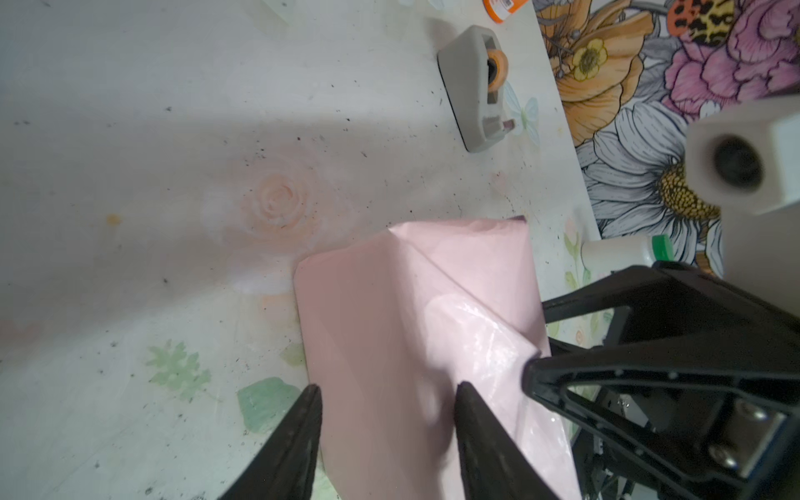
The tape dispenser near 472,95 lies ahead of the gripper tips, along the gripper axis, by 28.8 cm.
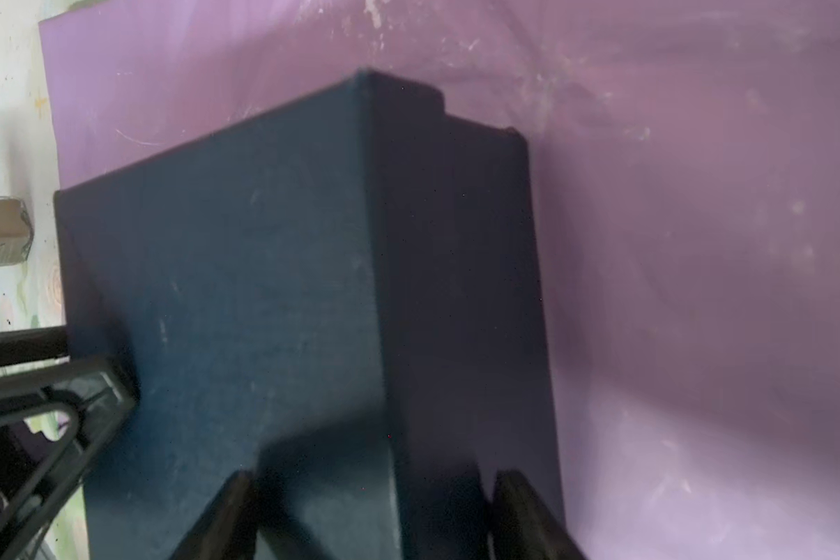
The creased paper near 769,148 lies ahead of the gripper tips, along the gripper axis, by 3.3 cm.
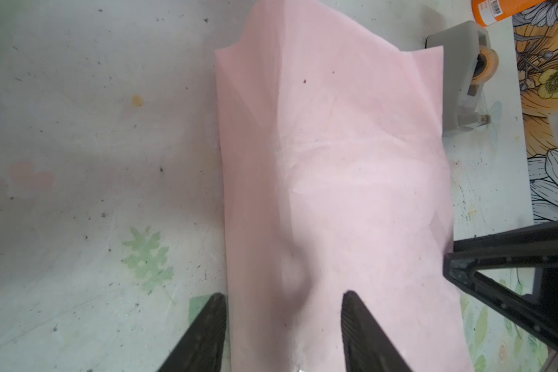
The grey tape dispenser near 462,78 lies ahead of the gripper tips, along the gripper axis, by 23.5 cm.
